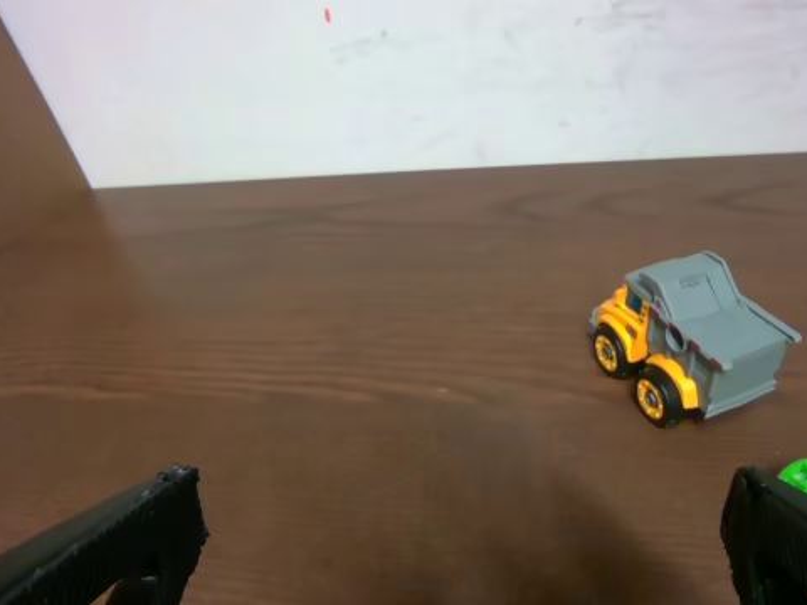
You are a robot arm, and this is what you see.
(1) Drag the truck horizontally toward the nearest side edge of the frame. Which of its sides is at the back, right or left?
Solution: left
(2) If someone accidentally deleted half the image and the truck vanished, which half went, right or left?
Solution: right
